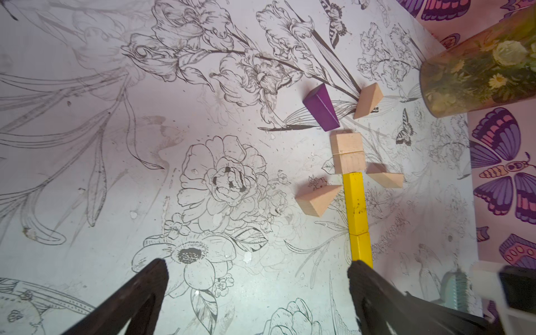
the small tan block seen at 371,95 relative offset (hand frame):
0.19 m right, 0.04 m up, 0.28 m forward
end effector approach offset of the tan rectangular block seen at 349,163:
0.20 m
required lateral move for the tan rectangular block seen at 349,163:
right
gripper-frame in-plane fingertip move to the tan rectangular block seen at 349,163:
0.14 m right, 0.05 m down
